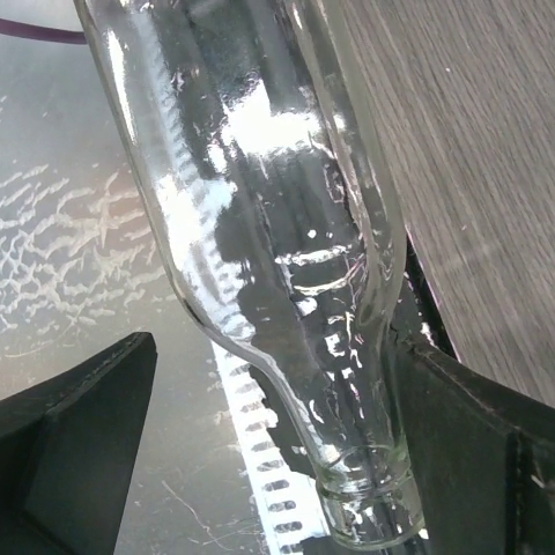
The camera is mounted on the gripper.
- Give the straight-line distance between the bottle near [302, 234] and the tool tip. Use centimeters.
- 4.1cm
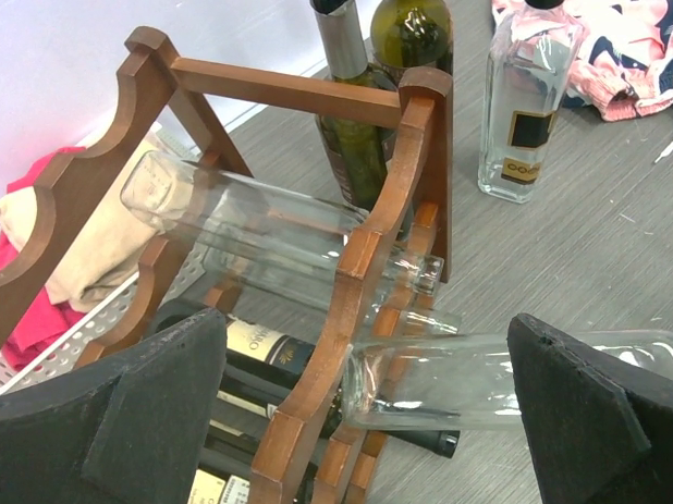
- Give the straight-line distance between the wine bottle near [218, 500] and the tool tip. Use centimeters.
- 29.1cm
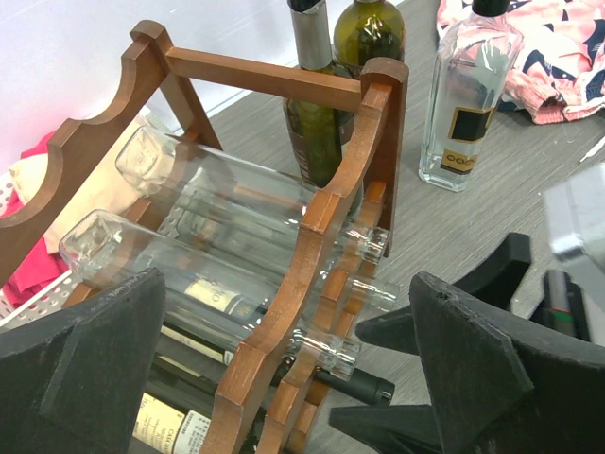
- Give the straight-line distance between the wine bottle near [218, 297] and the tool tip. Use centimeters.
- 17.1cm
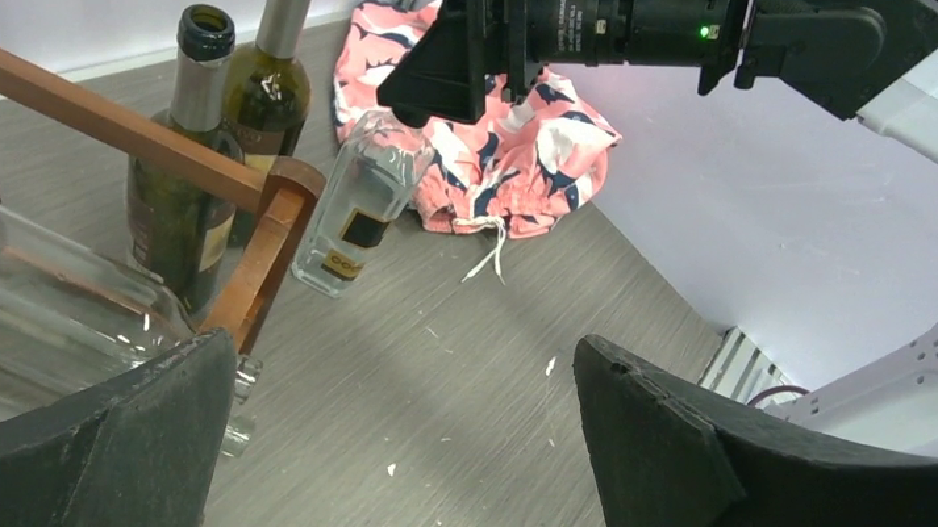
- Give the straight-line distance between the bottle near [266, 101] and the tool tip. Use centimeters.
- 32.2cm
